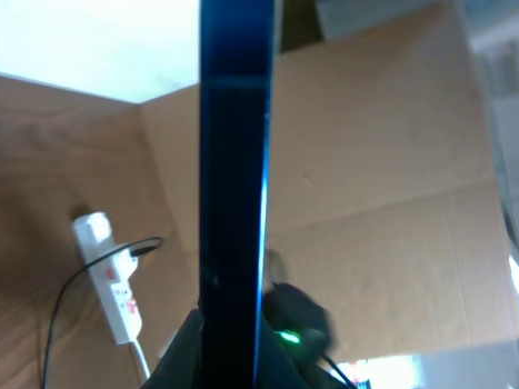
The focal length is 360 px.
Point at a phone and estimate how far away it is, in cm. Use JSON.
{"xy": [235, 167], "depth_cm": 5.5}
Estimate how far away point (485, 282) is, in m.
0.863
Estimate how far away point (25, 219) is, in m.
0.440
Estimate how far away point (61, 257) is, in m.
0.489
